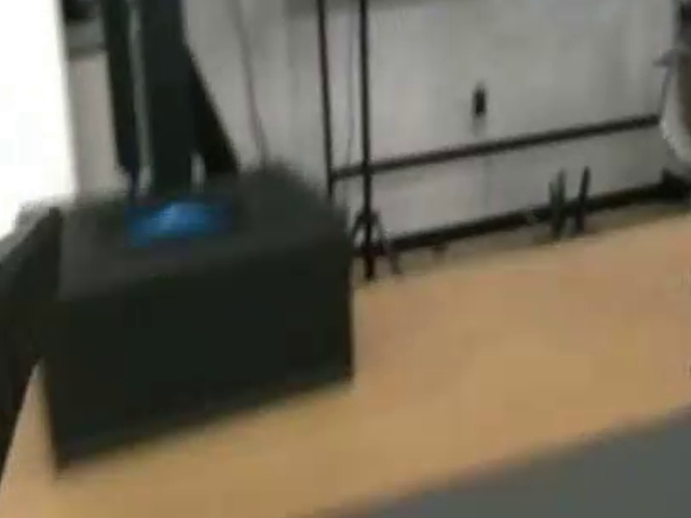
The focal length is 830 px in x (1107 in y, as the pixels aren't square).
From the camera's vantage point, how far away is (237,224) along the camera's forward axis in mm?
528

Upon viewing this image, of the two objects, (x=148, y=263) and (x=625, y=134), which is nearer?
(x=148, y=263)

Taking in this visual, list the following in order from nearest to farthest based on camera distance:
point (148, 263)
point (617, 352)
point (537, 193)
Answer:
point (148, 263)
point (617, 352)
point (537, 193)

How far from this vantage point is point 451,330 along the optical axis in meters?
0.62

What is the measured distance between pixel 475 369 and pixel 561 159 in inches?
112.59

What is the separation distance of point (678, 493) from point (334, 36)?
2.50 metres

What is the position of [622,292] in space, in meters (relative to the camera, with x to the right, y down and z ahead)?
(0.219, 0.020, 0.659)

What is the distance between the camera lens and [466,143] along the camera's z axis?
124.16 inches

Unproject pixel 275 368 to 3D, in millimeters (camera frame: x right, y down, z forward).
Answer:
(-45, 53, 528)

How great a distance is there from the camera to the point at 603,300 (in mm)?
649

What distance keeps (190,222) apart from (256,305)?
0.205 feet

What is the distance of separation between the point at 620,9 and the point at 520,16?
44.2 cm

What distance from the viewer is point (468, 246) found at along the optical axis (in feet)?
10.49

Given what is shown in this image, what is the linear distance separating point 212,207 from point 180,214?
0.086 ft

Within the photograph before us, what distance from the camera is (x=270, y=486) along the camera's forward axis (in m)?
0.47

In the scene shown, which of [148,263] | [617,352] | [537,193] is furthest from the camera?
[537,193]

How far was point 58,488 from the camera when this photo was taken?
18.70 inches

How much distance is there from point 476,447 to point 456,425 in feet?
0.08

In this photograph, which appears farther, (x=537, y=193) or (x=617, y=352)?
(x=537, y=193)

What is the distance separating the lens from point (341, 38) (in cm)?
286.4

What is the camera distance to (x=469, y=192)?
3.20 meters

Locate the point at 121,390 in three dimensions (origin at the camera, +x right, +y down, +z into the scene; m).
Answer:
(-0.135, 0.059, 0.487)

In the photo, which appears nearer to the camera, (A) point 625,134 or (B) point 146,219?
(B) point 146,219
